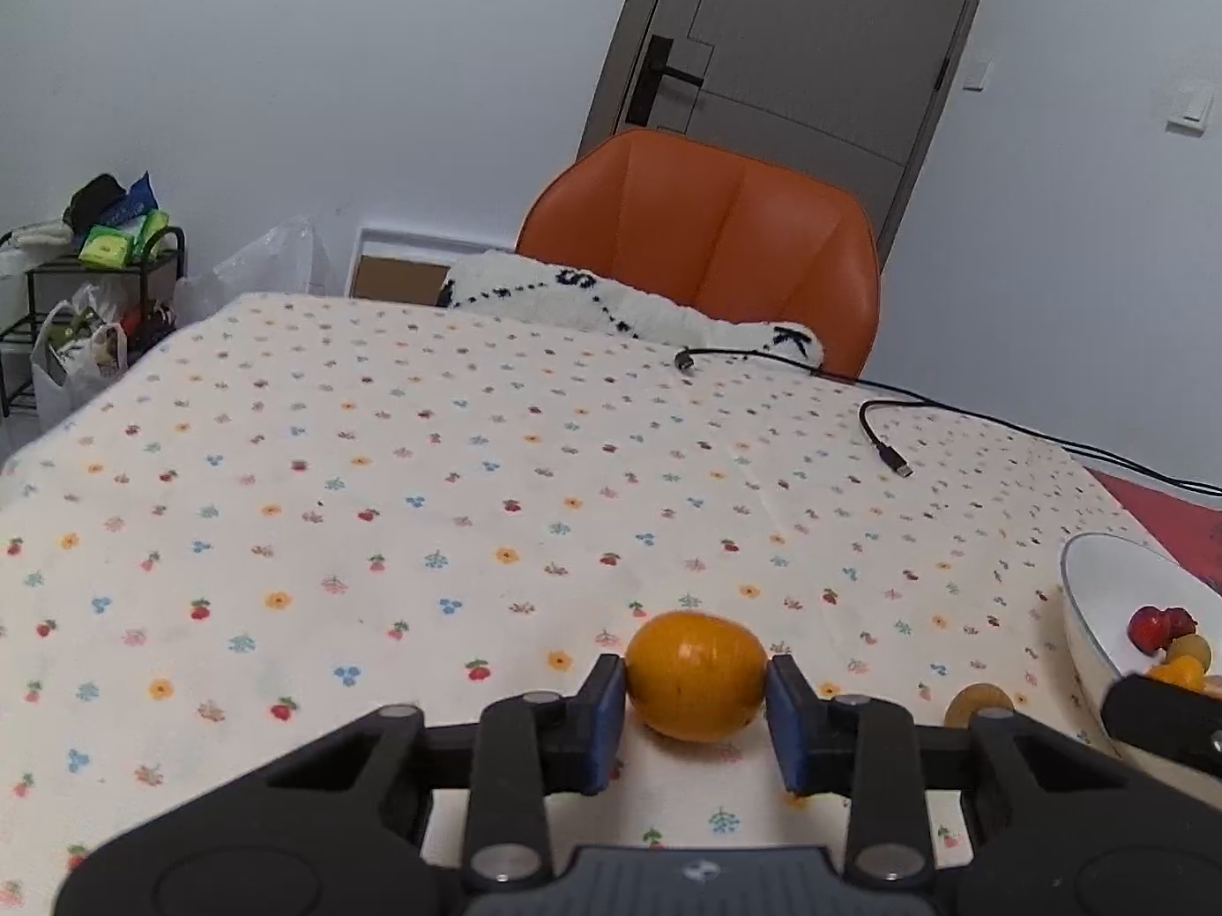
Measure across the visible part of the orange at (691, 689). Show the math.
Physical size ≈ 3.2 cm
Endpoints: (684, 742), (702, 613)
Size in the image = √((702 − 684)² + (742 − 613)²) = 130 px
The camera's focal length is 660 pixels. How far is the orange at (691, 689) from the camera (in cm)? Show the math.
Distance = focal length × physical size / size in the image = 660 × 3.2 / 130 = 16.2 cm
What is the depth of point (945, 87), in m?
1.420
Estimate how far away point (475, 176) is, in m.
1.349
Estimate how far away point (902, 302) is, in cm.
161.0
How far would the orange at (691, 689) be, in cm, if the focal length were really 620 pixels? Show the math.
Distance = focal length × physical size / size in the image = 620 × 3.2 / 130 = 15.3 cm
